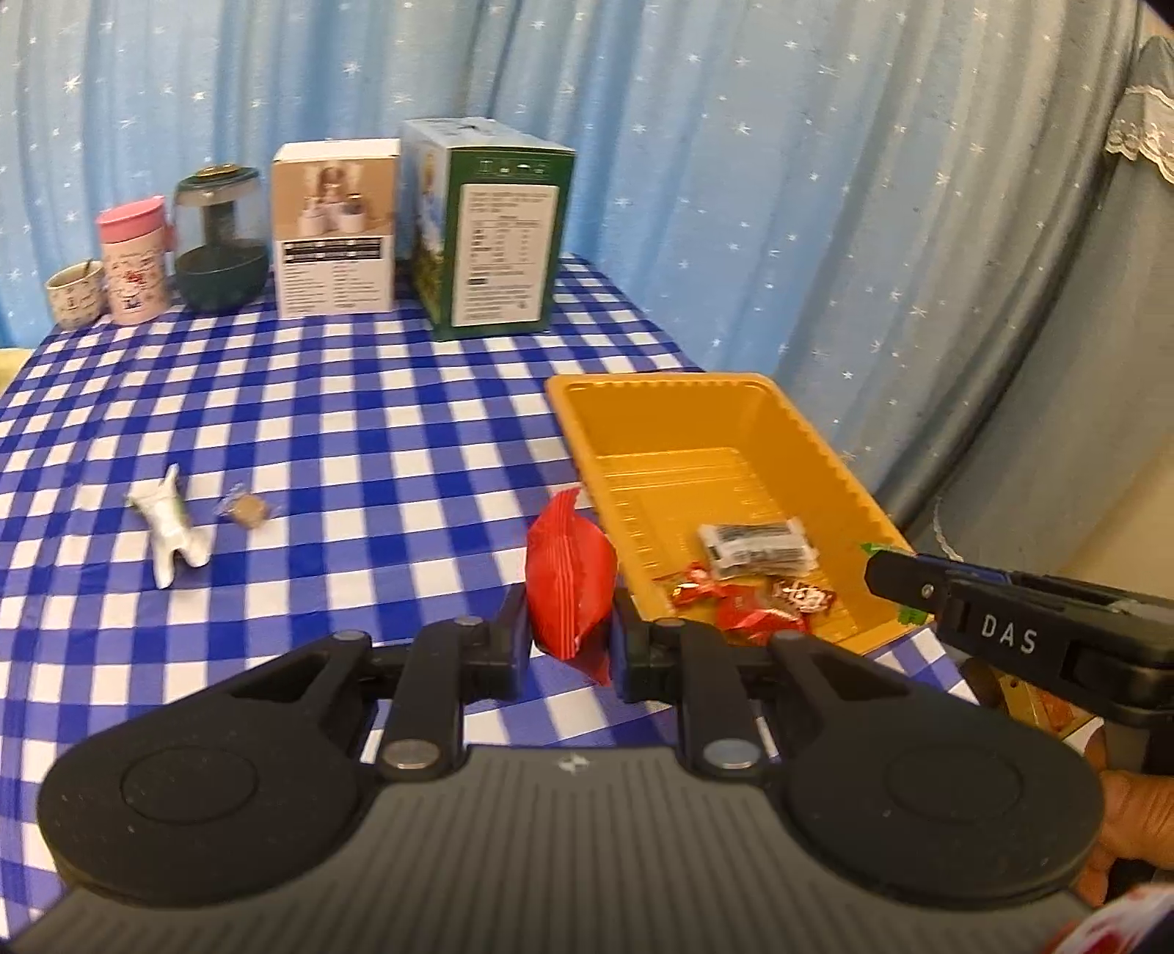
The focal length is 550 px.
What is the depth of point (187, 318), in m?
0.511
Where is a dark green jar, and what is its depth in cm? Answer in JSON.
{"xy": [221, 216], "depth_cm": 48.1}
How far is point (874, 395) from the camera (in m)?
1.028
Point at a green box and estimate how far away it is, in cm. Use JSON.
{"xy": [486, 190], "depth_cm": 45.4}
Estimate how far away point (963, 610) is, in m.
0.122
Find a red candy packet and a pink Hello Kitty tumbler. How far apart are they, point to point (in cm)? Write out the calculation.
Red candy packet: pixel (569, 551), depth ≈ 13.2 cm
Pink Hello Kitty tumbler: pixel (132, 233), depth ≈ 43.1 cm
Difference across the image ≈ 57.6 cm
Depth difference = 43.1 - 13.2 = 29.9 cm
Distance = √(difference across the image² + depth difference²) = √(57.6² + 29.9²) = 64.9 cm
